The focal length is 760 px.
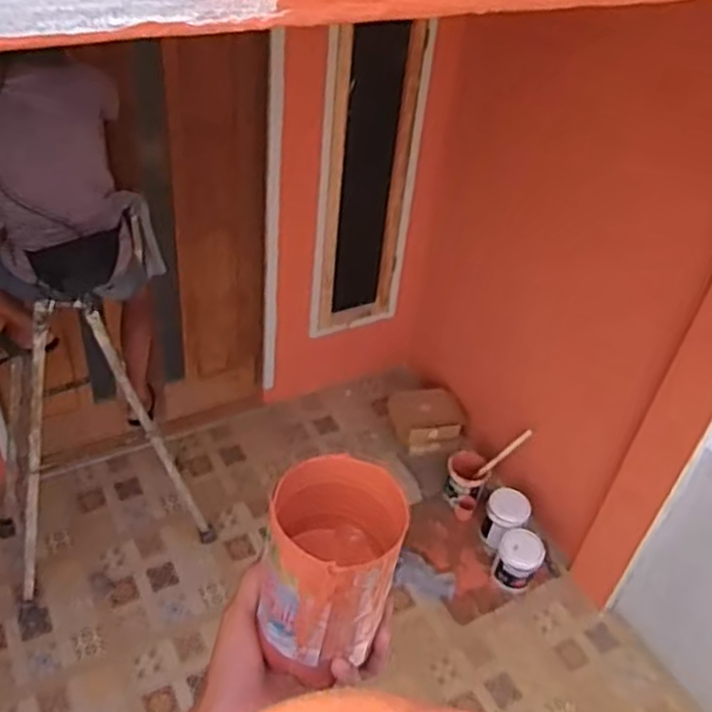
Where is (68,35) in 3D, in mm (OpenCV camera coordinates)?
(-72, -80, 188)

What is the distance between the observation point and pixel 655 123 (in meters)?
2.46

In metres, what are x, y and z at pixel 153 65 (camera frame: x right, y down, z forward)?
(-0.666, -0.954, 2.478)

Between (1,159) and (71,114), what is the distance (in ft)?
0.67

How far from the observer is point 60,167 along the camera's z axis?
6.390ft

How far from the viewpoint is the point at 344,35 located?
272.9 centimetres

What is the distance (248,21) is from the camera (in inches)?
8.20

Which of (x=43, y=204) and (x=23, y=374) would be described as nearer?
(x=43, y=204)

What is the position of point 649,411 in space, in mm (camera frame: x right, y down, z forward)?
(1009, 192, 2622)

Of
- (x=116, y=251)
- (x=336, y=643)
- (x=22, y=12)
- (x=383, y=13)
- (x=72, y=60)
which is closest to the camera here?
(x=22, y=12)

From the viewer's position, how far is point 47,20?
0.18m

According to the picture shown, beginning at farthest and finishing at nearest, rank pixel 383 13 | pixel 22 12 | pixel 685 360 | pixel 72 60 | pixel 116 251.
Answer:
pixel 685 360, pixel 116 251, pixel 72 60, pixel 383 13, pixel 22 12

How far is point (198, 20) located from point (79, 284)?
6.668ft

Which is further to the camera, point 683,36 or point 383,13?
point 683,36

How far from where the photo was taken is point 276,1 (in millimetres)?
208

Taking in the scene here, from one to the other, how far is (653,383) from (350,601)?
2.46 metres

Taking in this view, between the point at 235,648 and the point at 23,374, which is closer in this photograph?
the point at 235,648

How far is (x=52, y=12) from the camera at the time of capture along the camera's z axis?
0.598ft

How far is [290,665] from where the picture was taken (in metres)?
0.49

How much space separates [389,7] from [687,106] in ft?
7.99

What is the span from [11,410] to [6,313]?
446mm

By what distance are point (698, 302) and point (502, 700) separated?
4.965 ft

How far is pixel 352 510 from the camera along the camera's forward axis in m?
0.49
